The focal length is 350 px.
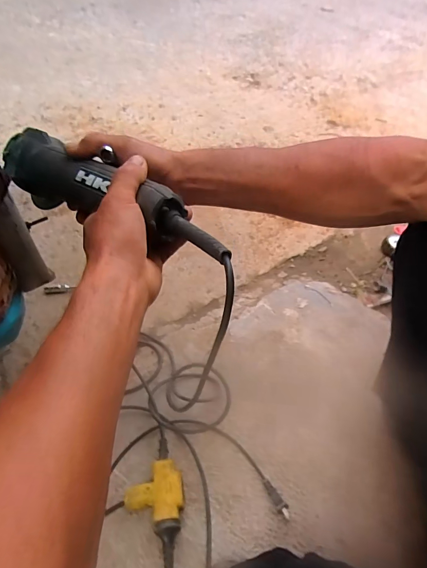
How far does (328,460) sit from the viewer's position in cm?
60.6

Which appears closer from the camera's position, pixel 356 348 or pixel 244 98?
pixel 356 348

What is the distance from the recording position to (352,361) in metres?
0.719

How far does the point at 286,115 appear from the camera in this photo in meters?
1.489

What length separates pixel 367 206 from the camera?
0.356 metres

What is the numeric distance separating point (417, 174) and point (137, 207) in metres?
0.254

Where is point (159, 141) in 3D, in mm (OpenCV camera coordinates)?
(-209, -544, 1341)

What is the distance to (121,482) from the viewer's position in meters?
0.584

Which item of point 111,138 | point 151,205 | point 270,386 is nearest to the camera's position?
point 151,205

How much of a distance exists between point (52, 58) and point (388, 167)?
1.916 metres

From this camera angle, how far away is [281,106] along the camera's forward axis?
1.562m

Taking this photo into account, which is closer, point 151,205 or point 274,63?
point 151,205

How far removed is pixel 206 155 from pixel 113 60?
5.527ft

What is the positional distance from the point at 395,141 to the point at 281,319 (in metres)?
0.546

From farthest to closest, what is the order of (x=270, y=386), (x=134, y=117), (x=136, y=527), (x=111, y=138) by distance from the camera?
(x=134, y=117)
(x=270, y=386)
(x=136, y=527)
(x=111, y=138)

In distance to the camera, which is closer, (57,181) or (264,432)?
(57,181)

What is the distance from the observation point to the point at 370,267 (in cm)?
103.7

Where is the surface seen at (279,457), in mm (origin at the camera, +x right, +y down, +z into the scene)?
(112, 298, 610)

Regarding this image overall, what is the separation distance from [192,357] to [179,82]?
1.387 m

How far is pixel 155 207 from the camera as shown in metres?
0.308

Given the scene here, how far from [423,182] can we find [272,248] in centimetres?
70.8

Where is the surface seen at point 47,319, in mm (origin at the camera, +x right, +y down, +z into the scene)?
(-386, 82, 813)

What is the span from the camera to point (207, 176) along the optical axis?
0.376 meters
